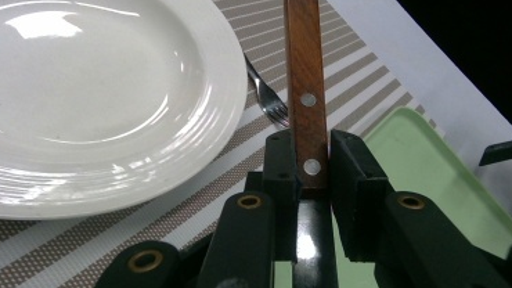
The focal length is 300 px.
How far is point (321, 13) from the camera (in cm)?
37.7
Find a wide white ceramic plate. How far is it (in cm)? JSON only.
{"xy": [116, 69], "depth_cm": 20.7}
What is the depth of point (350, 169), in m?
0.08
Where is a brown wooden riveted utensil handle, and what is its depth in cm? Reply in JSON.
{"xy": [302, 10], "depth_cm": 11.7}
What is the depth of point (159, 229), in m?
0.18
